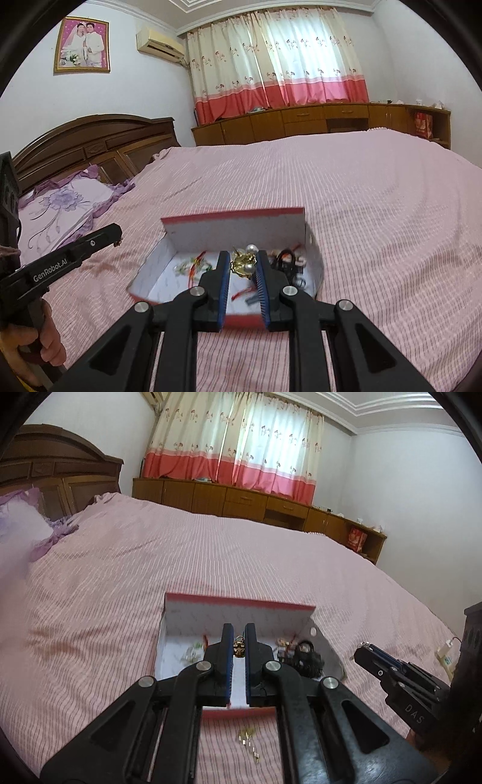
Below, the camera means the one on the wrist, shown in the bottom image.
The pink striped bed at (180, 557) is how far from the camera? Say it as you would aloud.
Fifty-six centimetres.

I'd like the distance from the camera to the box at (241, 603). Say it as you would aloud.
Twenty-nine centimetres.

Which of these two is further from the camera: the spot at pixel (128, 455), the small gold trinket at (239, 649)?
The spot at pixel (128, 455).

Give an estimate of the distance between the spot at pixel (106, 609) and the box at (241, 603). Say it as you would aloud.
Twenty-six centimetres.

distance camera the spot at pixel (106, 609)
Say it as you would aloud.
Twenty-nine centimetres.

